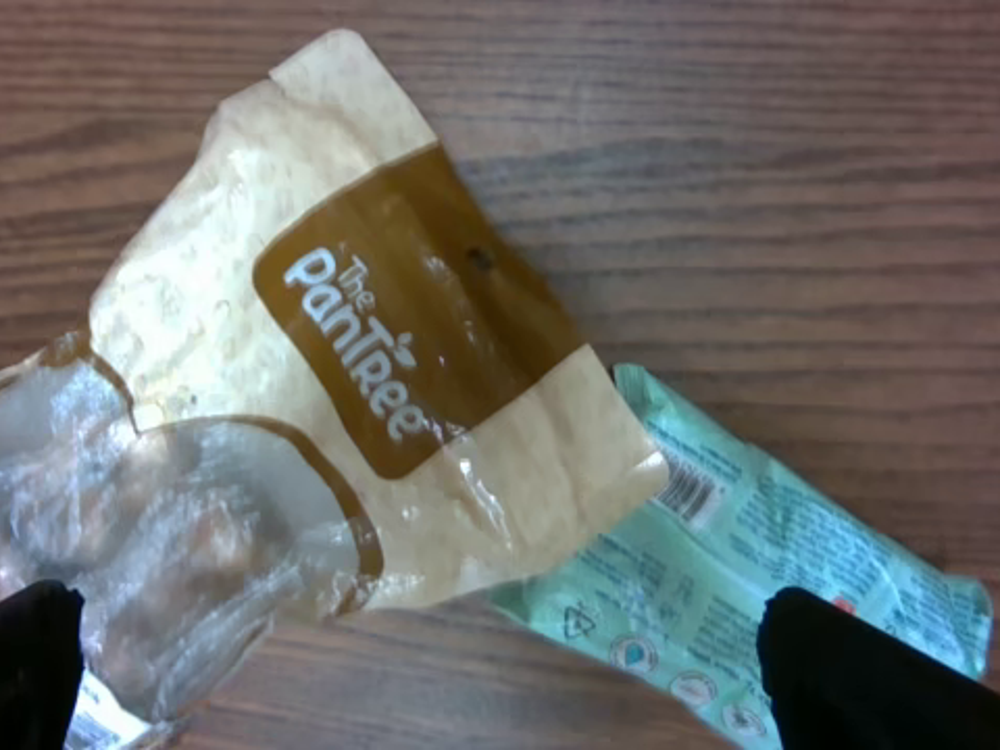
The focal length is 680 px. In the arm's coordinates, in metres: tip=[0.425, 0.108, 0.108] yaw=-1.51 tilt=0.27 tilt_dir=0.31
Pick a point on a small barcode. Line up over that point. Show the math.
Small barcode: pixel (686, 494)
Spot straight below the gripper: (459, 461)
Error right in the image ~ 0.061 m
Error up in the image ~ -0.012 m
Image right, in the arm's axes = (cos(yaw), sin(yaw)) = (cos(-1.51), sin(-1.51)) = (0.061, -0.998)
Image up, in the arm's axes = (-sin(yaw), cos(yaw)) = (0.998, 0.061)
Move = error right * image right + error up * image up = 0.061 * (0.061, -0.998) + (-0.012) * (0.998, 0.061) = (-0.008, -0.062) m
Target = tip + move = (0.425, 0.108) + (-0.008, -0.062) = (0.417, 0.046) m
Length of the move = sqrt((-0.008)**2 + (-0.062)**2) = 0.063 m
Lined up already (within 0.02 m)? 0.063 >= 0.02, so no
